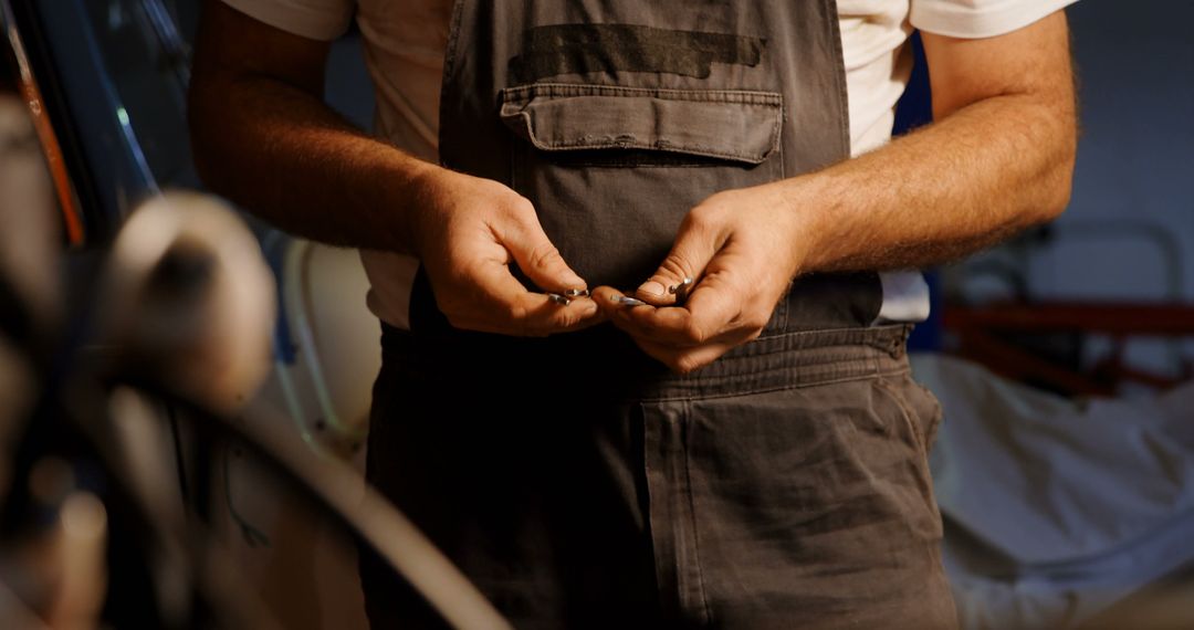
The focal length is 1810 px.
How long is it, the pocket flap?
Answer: 0.17 meters
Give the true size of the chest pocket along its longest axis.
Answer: 0.17 meters
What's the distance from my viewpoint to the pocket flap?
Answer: 1.10 meters
